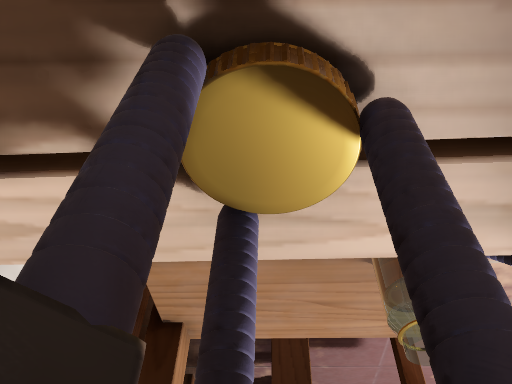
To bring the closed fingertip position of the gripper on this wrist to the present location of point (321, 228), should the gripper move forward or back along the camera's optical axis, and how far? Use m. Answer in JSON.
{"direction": "forward", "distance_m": 0.045}

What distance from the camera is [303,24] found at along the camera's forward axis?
0.122 metres

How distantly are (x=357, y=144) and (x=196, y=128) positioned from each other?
0.053 meters

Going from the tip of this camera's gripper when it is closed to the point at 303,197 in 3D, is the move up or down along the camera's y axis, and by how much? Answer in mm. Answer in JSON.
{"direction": "down", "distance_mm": 24}

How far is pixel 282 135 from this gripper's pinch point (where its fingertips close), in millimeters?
14

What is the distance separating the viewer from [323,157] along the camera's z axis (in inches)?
5.21

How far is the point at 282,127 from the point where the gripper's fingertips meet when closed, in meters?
0.015

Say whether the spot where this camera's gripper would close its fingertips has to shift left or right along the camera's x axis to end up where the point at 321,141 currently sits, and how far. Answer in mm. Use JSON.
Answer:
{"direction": "right", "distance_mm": 18}

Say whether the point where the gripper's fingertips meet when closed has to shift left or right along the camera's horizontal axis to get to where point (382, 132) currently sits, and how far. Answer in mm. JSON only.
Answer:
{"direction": "right", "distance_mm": 32}

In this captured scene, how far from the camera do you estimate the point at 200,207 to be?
0.177m

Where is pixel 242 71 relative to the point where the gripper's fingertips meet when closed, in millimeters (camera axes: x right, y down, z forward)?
(-8, -13, -27)

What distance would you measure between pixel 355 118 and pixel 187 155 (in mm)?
57

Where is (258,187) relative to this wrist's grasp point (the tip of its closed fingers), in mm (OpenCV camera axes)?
(-3, 20, 3)

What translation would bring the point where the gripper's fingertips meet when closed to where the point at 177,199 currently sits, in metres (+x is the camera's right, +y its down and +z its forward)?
(-0.039, 0.025, 0.035)

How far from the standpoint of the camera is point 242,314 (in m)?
0.119

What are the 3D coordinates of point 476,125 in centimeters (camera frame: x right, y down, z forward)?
(8.3, -2.5, 14.5)

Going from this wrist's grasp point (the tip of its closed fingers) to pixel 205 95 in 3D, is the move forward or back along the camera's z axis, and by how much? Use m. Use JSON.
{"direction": "back", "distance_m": 0.021}

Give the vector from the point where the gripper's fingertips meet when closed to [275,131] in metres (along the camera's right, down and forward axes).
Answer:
(0.002, 0.002, -0.013)

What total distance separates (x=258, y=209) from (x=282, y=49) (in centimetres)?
6.0

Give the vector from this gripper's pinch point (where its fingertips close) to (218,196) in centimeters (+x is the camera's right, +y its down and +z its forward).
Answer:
(-1.8, 2.3, 0.7)
